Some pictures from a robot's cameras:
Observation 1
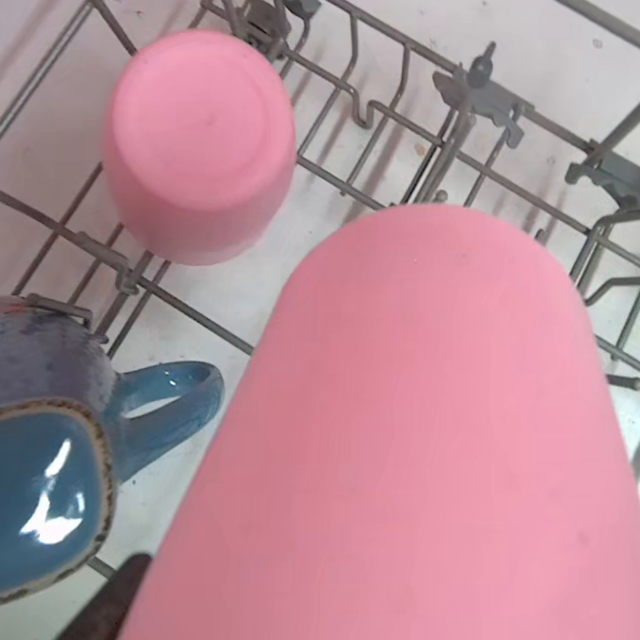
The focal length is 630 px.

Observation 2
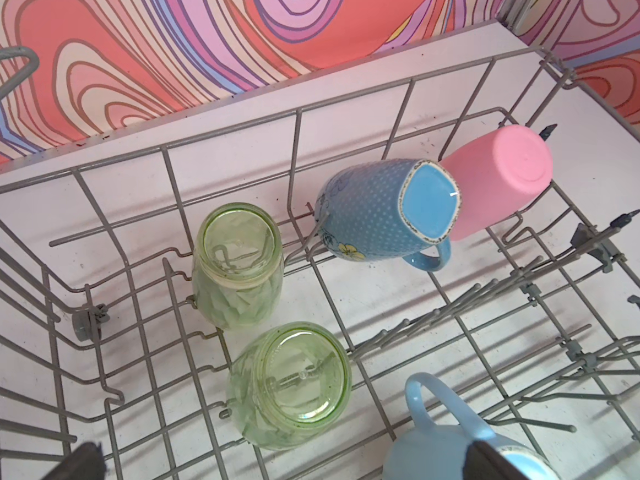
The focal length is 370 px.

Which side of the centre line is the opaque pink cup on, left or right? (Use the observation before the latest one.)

left

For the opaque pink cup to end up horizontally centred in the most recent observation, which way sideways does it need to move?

left

